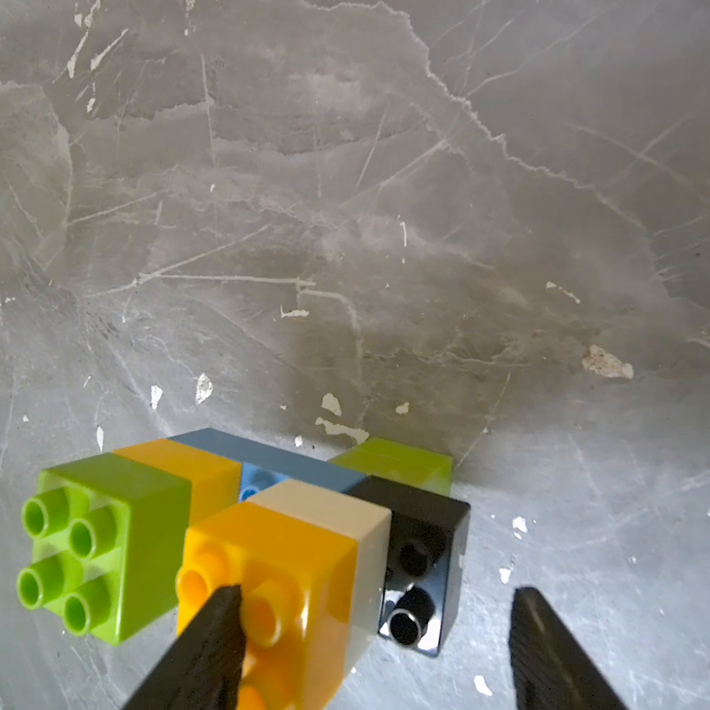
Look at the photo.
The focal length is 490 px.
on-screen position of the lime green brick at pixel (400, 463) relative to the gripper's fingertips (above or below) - above
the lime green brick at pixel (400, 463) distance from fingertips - 7 centimeters
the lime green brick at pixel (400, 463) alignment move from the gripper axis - right by 1 centimeter; down by 2 centimeters
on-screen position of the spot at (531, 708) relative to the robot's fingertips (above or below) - below
